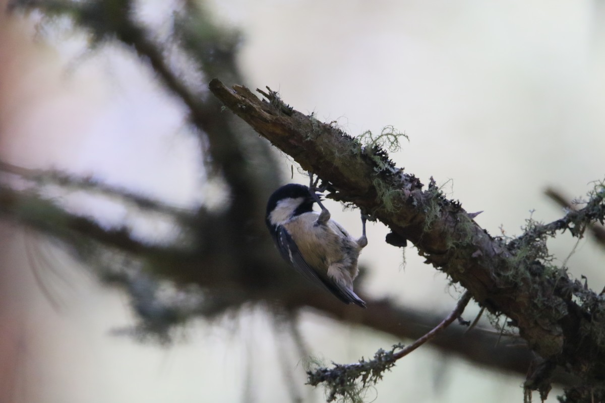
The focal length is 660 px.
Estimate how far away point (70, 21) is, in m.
0.403
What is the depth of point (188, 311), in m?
0.448
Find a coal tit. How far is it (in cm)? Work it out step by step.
Location: (315, 241)
Endpoints: (275, 191), (365, 306)
Apparent size = √((365 - 275)² + (306 - 191)²) = 146 px
True size ≈ 9.9 cm
Distance from the camera = focal length × true size / apparent size = 660 × 9.9 / 146 = 44.8 cm
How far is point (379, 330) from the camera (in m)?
0.447
